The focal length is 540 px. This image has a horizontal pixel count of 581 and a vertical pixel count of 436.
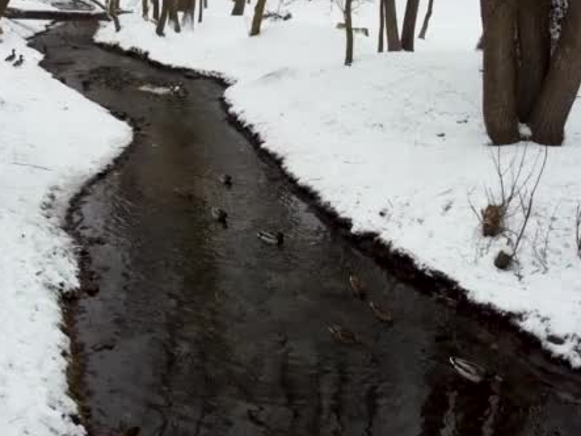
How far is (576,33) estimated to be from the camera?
10.3m

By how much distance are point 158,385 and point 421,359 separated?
139 inches

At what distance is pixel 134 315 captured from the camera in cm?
791

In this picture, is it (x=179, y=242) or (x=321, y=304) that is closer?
(x=321, y=304)

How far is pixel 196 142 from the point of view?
1574cm

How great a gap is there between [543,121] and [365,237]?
4381 millimetres

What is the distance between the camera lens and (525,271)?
8533 mm

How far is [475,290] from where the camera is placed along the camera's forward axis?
8537mm

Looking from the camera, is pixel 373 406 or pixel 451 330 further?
pixel 451 330

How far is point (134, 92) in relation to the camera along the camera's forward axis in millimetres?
20861

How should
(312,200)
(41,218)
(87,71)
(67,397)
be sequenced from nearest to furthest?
1. (67,397)
2. (41,218)
3. (312,200)
4. (87,71)

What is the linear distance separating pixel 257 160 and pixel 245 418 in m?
9.15

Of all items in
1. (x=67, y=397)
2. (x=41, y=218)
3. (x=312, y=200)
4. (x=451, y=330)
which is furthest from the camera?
(x=312, y=200)

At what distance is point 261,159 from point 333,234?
4514 mm

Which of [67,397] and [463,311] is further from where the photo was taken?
[463,311]

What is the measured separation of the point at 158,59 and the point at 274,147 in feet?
44.2

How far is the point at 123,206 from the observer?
37.4 feet

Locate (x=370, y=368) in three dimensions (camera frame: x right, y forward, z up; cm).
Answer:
(106, 724, -200)

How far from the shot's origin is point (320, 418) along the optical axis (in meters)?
6.37

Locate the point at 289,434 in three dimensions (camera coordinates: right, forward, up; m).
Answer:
(-0.02, 6.11, -2.42)

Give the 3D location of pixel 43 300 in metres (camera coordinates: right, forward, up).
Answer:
(-3.41, 7.52, -1.13)

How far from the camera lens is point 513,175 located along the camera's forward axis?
9.65m

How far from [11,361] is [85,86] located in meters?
17.3
